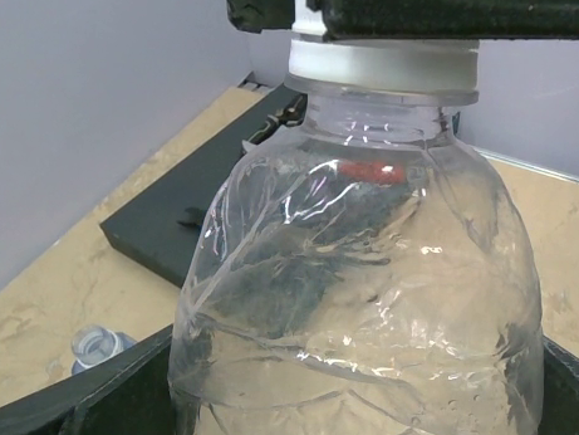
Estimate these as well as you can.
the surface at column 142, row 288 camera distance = 0.718 m
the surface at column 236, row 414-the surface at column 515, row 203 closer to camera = The surface at column 236, row 414
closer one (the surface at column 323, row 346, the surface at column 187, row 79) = The surface at column 323, row 346
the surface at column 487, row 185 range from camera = 0.097 m
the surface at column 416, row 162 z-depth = 0.091 m
